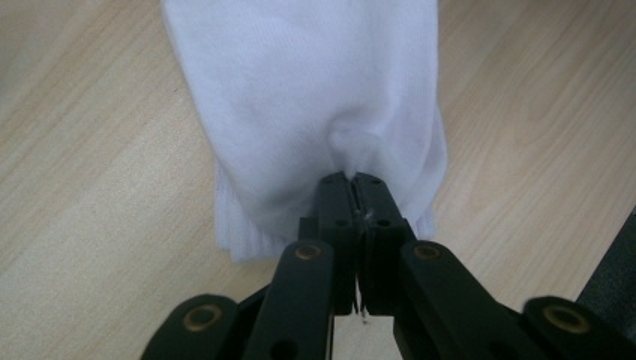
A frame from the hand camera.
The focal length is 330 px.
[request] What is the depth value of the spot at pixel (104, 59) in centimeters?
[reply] 10.8 cm.
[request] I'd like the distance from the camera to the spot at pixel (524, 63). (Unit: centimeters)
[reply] 14.8 cm.
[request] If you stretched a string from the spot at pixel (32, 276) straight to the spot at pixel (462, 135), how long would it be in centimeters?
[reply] 16.6 cm.
